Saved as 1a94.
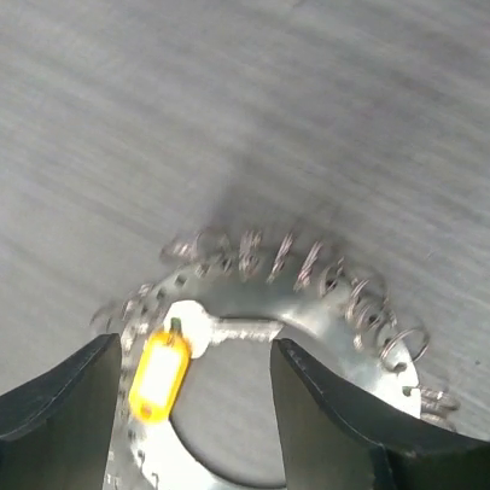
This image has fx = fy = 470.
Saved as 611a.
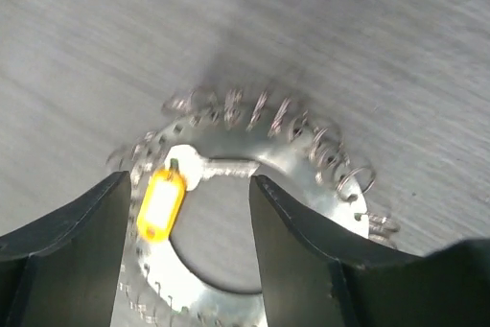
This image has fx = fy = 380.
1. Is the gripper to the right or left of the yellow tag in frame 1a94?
right
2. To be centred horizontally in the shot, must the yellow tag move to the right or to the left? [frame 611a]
right
